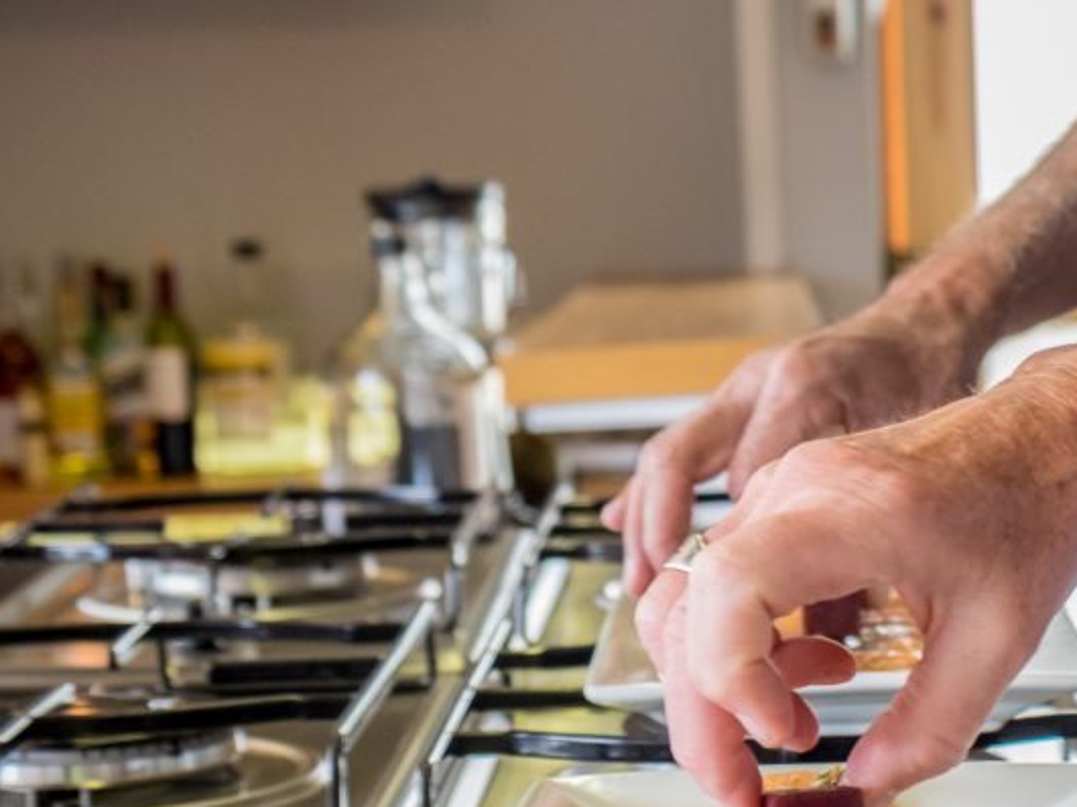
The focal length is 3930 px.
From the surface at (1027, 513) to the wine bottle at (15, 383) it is 3.46 m.
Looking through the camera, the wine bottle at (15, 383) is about 4.60 m away.
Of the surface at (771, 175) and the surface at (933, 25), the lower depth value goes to the surface at (771, 175).
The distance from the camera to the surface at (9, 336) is 4.64 m.
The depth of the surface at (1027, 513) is 1.24 m.
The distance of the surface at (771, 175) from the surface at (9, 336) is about 0.94 m.
